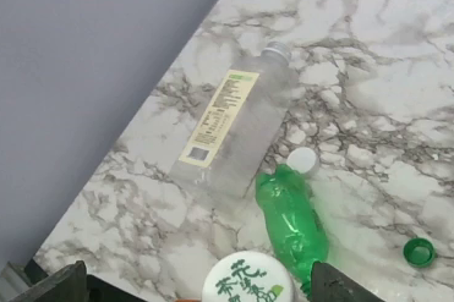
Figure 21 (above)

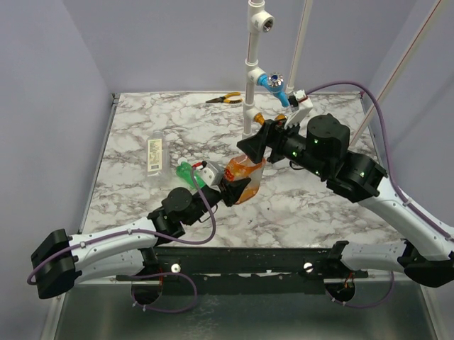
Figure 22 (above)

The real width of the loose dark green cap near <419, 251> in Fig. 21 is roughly 0.030 m.
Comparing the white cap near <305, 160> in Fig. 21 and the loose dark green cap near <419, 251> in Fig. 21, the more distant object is the white cap.
